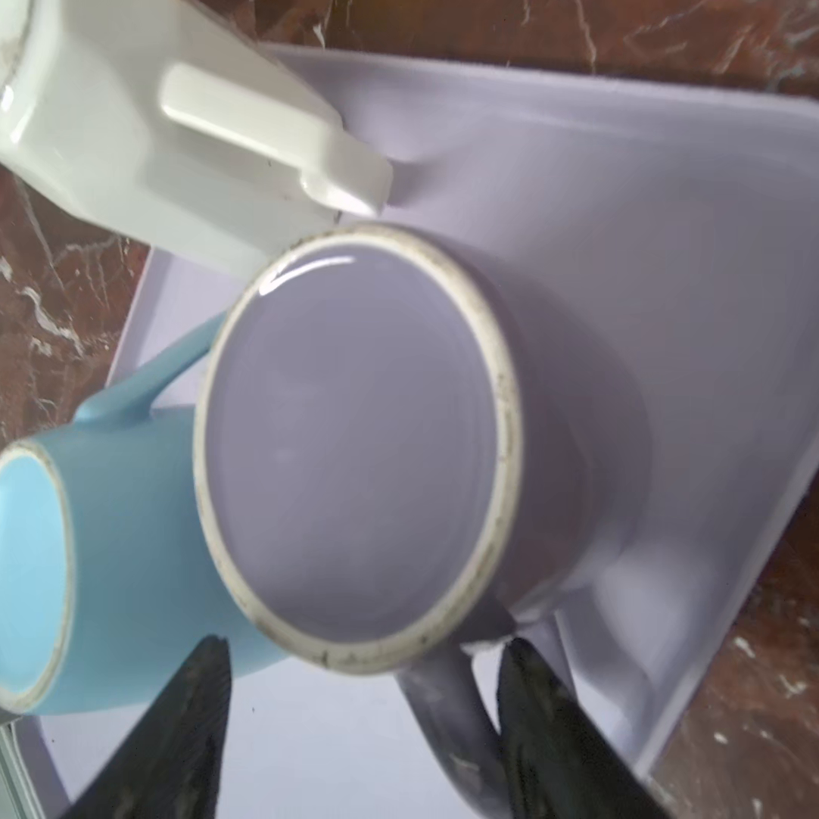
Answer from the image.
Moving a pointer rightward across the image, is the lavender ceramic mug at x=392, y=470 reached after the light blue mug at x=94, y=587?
yes

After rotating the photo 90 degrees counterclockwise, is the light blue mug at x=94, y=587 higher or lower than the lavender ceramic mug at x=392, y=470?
lower

